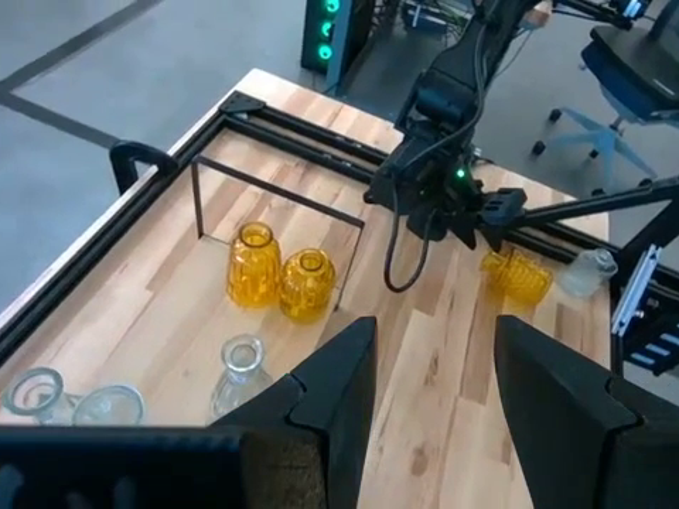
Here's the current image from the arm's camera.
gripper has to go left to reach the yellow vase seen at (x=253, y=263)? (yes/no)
yes

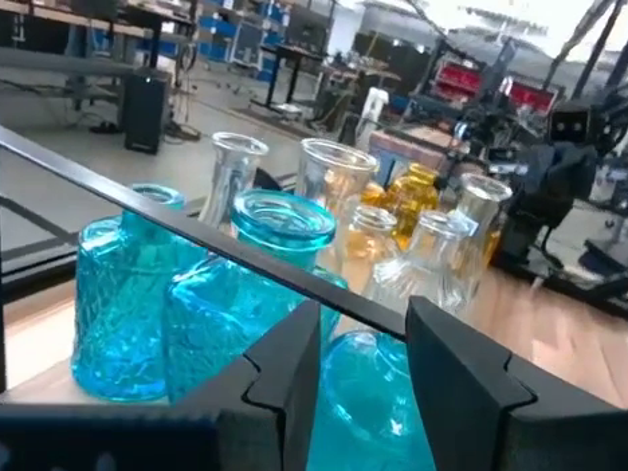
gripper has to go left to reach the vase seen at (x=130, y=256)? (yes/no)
yes

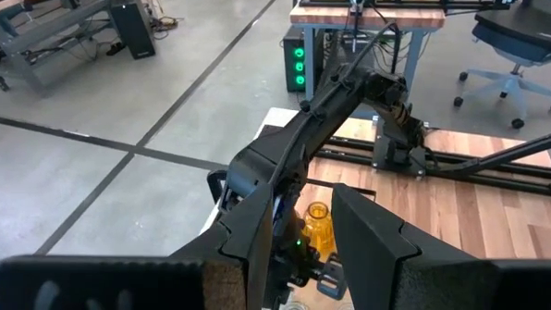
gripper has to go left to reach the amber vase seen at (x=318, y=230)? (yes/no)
no

